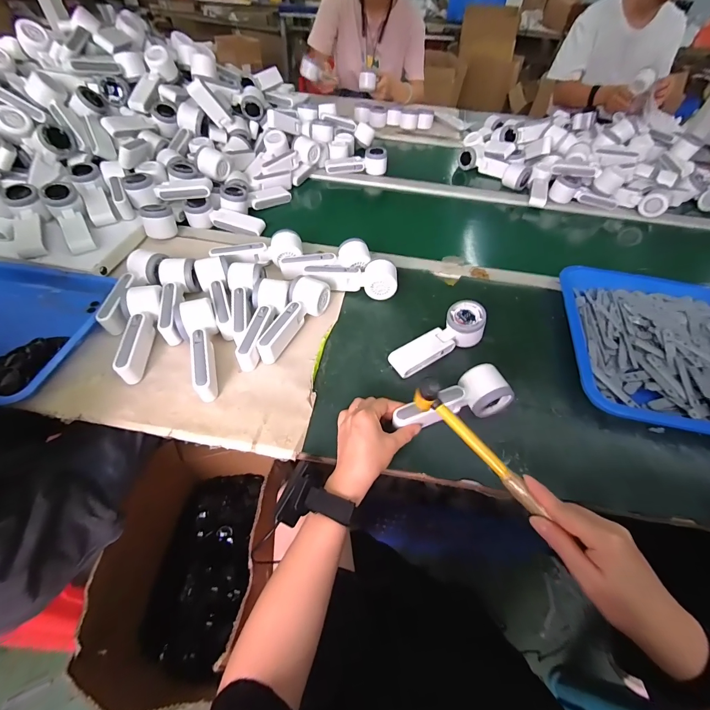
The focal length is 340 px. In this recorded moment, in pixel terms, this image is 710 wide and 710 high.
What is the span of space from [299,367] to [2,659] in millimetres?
1078

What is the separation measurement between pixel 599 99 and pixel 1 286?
196.2 cm

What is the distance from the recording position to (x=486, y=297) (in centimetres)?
62.5

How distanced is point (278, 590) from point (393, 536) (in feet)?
1.737

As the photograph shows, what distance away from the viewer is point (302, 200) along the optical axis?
929 millimetres

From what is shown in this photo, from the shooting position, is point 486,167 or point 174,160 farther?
point 486,167

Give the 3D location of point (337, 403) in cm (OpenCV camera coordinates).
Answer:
(-2.6, 7.0, 48.0)

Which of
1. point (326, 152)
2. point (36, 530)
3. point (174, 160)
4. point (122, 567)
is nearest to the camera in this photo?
point (36, 530)

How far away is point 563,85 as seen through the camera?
1.405m

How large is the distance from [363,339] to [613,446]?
38.3cm

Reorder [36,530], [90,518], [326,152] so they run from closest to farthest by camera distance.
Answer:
[36,530] → [90,518] → [326,152]

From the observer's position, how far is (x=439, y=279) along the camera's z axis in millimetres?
664

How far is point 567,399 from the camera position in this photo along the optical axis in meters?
0.495

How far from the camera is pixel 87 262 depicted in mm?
587

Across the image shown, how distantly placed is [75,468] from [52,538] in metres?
0.099

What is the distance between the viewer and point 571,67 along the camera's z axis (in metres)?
1.436

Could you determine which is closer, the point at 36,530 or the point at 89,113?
the point at 36,530

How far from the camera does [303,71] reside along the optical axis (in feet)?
3.902

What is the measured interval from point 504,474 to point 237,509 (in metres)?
0.790

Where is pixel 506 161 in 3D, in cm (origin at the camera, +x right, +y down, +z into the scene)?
(42.4, -54.1, 93.8)

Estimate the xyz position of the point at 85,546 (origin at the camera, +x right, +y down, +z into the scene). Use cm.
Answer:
(-43.7, 31.0, 54.3)

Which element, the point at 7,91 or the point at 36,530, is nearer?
the point at 36,530

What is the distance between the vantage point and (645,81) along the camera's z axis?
115.8 cm
